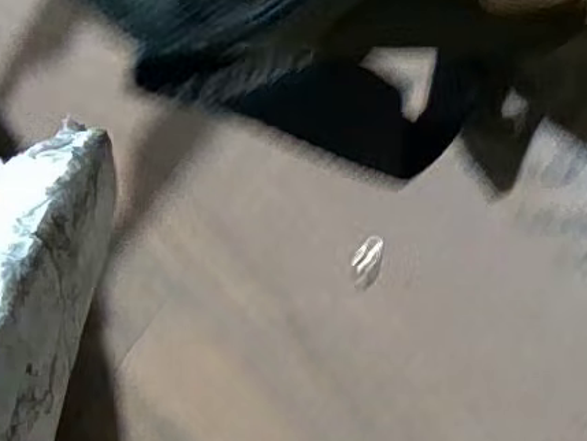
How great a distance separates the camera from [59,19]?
425mm

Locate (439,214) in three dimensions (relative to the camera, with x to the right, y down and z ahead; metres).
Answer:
(0.052, -0.002, 0.308)

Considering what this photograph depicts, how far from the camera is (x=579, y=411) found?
0.930 feet

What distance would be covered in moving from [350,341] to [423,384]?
1.35 inches

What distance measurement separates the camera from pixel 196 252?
1.263 ft

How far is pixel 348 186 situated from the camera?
1.089 ft

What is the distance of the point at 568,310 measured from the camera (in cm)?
28.2

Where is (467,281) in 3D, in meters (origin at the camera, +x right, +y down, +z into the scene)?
(0.061, 0.021, 0.304)

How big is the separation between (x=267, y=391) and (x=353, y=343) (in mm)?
51

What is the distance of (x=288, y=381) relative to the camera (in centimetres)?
36.1

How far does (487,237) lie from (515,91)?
0.051m

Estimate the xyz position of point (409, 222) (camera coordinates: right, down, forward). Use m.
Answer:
(0.042, 0.001, 0.316)

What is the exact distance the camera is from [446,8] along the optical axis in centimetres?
13.7

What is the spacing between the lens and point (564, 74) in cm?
27.3

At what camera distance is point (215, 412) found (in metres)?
0.389

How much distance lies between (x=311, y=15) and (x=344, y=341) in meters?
0.228
